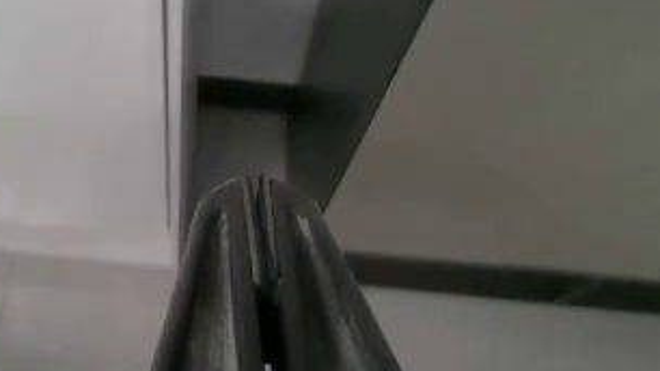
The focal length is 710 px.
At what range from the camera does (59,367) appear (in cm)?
103.5

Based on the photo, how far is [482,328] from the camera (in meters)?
1.19

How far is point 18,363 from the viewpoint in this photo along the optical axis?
1026 mm

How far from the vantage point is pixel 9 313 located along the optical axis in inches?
41.18
